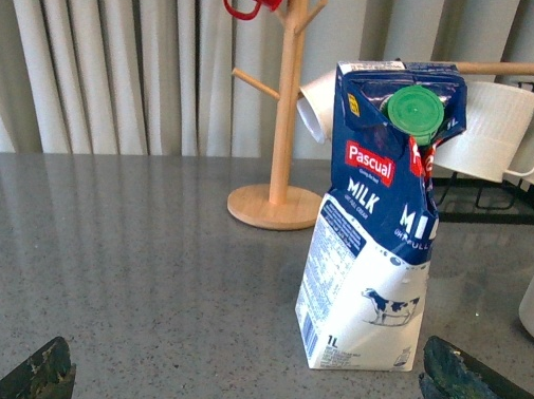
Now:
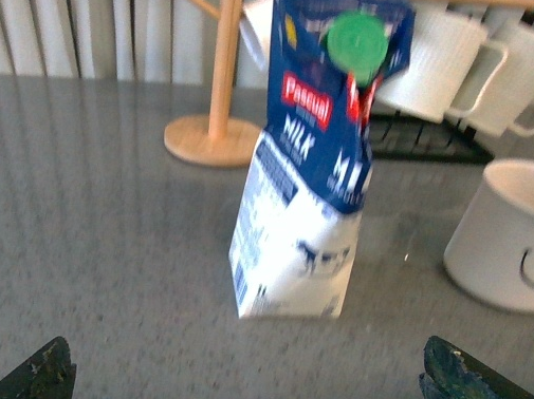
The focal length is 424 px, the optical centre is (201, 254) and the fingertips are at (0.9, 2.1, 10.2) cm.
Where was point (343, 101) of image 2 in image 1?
[405, 161]
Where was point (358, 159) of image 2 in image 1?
[424, 211]
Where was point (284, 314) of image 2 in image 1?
[355, 366]
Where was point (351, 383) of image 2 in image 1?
out of view
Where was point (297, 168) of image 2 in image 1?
[363, 223]
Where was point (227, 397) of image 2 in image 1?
out of view
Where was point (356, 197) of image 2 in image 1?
[424, 246]
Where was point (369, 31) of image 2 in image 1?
[425, 100]
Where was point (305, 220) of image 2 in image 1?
[373, 269]
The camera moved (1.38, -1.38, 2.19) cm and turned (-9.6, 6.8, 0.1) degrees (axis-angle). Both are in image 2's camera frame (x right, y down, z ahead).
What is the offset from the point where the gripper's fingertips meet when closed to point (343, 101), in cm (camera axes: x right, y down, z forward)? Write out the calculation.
Same point in image 1: (405, 161)
Lens distortion: small
Without the rotation = (405, 161) rotated by (9.6, -6.8, -0.1) degrees = (354, 89)
Disparity in y = 89 - 101 = -12 px
Pixels from centre = 89 - 254 = -165 px
Depth = (focal length · move down - pixels from centre · move ahead) / disparity = (424 · (-1.38) - (-165) · 2.19) / (-12) = (-585.12 - (-361.35)) / (-12) = -223.77 / (-12) = 18.6 cm
Right of the camera = (x - centre x) · depth / focal length = (343 - 201) · 18.6 / 424 = 6.2 cm
Down from the camera = (y - centre y) · depth / focal length = (101 - 254) · 18.6 / 424 = -6.7 cm
From the fingertips = (right, down, depth) - fingertips = (6.2, -6.7, 18.6) - (0.9, 2.1, 10.2) = (5.3, -8.8, 8.4) cm
Between the fingers? no
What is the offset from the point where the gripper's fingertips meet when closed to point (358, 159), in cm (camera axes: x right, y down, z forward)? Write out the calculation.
Same point in image 1: (424, 211)
Lens distortion: small
Without the rotation = (424, 211) rotated by (9.6, -6.8, -0.1) degrees = (369, 141)
Disparity in y = 141 - 159 = -18 px
Pixels from centre = 141 - 254 = -113 px
Depth = (focal length · move down - pixels from centre · move ahead) / disparity = (424 · (-1.38) - (-113) · 2.19) / (-18) = (-585.12 - (-247.47)) / (-18) = -337.65 / (-18) = 18.8 cm
Right of the camera = (x - centre x) · depth / focal length = (358 - 201) · 18.8 / 424 = 7.0 cm
Down from the camera = (y - centre y) · depth / focal length = (159 - 254) · 18.8 / 424 = -4.2 cm
From the fingertips = (right, down, depth) - fingertips = (7.0, -4.2, 18.8) - (0.9, 2.1, 10.2) = (6.1, -6.3, 8.6) cm
Between the fingers? no
